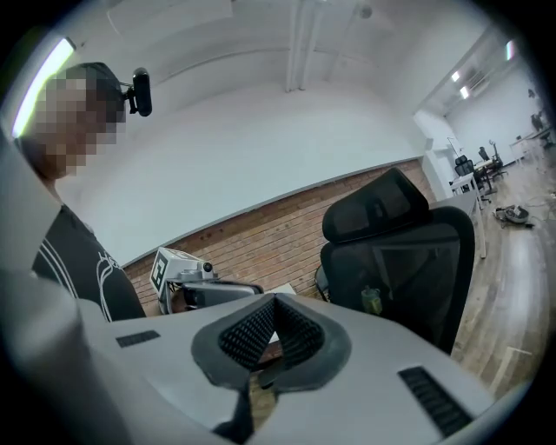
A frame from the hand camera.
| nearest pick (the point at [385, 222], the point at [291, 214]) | the point at [385, 222] |
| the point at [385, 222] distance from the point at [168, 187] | 1478 millimetres |
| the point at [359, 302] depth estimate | 389 millimetres |
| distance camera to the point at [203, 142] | 1012 millimetres |
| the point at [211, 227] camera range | 1046 millimetres |
